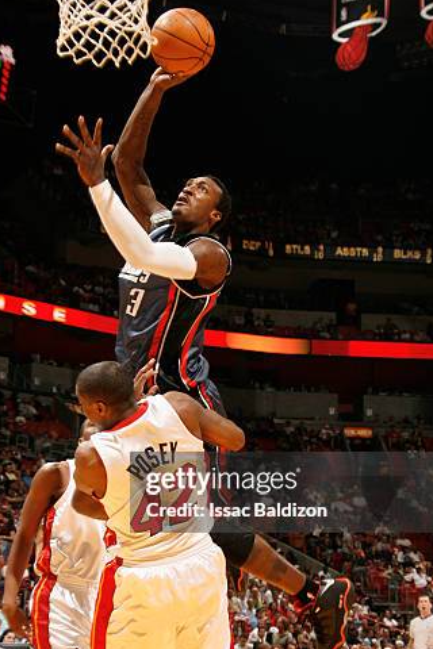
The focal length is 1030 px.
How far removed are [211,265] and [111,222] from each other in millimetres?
593

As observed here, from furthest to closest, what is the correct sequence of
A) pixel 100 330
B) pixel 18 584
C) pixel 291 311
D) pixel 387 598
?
1. pixel 291 311
2. pixel 100 330
3. pixel 387 598
4. pixel 18 584

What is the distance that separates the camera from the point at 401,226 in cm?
2711

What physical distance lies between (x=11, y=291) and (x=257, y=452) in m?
6.56

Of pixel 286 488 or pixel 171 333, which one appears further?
pixel 286 488

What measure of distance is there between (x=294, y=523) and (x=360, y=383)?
6.70 metres

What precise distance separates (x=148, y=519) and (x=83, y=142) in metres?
1.40

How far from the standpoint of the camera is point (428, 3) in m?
12.1

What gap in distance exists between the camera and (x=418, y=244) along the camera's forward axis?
86.5ft

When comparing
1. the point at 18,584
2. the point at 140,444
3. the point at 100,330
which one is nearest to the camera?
the point at 140,444

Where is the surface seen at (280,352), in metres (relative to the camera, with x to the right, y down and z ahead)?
(1.53, 0.66, 24.55)

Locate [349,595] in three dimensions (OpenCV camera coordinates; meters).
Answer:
(0.56, 1.13, 4.30)

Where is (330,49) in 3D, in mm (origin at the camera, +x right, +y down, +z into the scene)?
(2703, -6514, 24687)

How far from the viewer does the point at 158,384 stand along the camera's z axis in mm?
4537

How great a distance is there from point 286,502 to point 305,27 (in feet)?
34.4

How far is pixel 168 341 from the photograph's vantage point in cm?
459

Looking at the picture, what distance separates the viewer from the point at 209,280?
436 cm

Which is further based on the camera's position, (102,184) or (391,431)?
(391,431)

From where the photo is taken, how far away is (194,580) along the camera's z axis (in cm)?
362

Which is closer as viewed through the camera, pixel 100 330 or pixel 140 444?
pixel 140 444

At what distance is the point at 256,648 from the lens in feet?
40.8

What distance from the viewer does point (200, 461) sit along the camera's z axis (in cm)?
378

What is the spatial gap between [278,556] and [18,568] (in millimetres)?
1157
